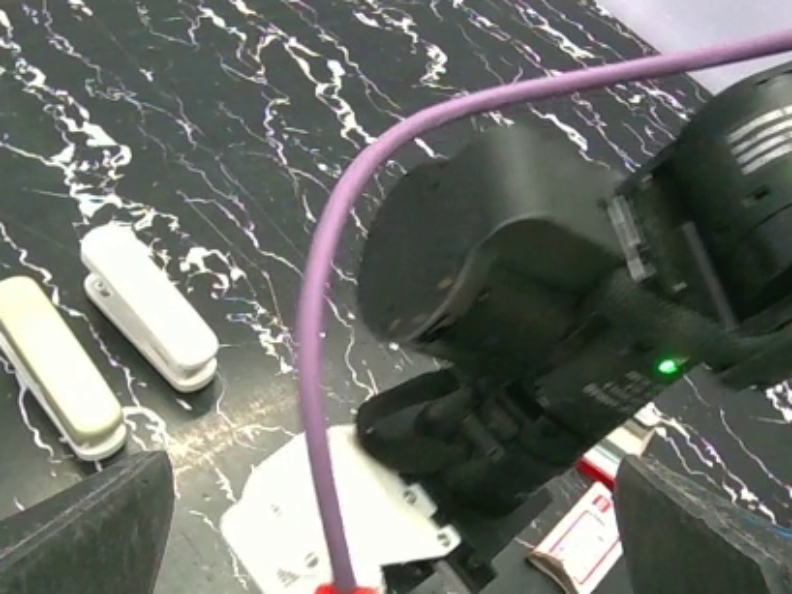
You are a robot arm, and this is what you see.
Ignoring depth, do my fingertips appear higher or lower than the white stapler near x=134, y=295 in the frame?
lower
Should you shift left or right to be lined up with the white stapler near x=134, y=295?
left
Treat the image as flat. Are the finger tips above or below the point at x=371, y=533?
above
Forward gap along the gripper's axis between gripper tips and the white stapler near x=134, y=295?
approx. 23cm
